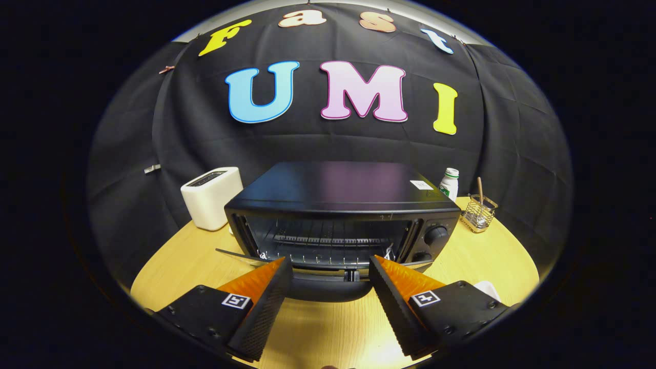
How far into the scene is the black toaster oven at column 338, row 195, counting from the camera, in cm? 22.0 cm
How far into the scene is the white toaster at column 211, row 197, counting from the camera, in cm? 36.5 cm
How far into the scene is the surface at column 400, row 308, counting from the camera, in cm? 6.1 cm
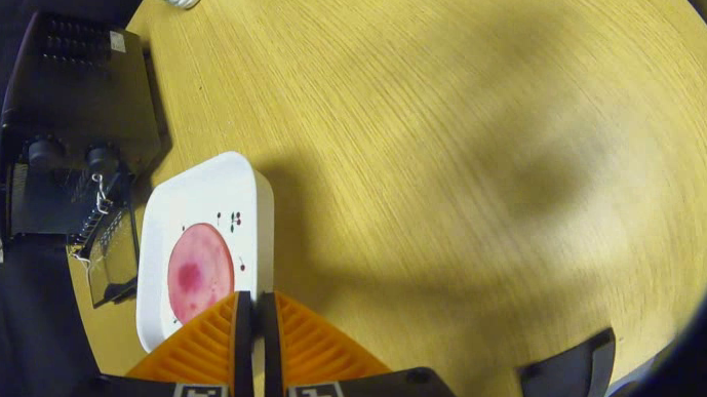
How far into the scene is the surface at column 361, row 93, counting from the camera, in cm? 21.8 cm
How far into the scene is the black toaster oven at column 78, row 106, counting from the camera, in cm? 23.1 cm
How far into the scene is the surface at column 246, row 317, counting from the camera, in cm? 12.3 cm
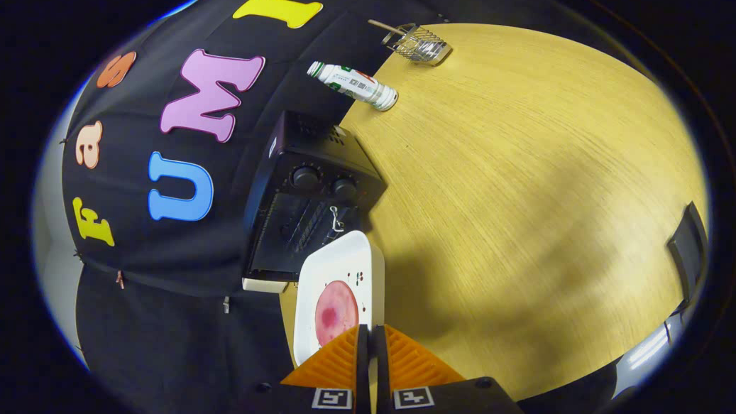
How far into the scene is the surface at column 332, row 131, counting from the camera, in cm? 45.1 cm
How far into the scene is the bottle at column 353, row 84, counting from the camera, in cm? 38.9 cm
How far into the scene is the surface at column 502, row 105, counting from the camera, in cm? 24.3 cm
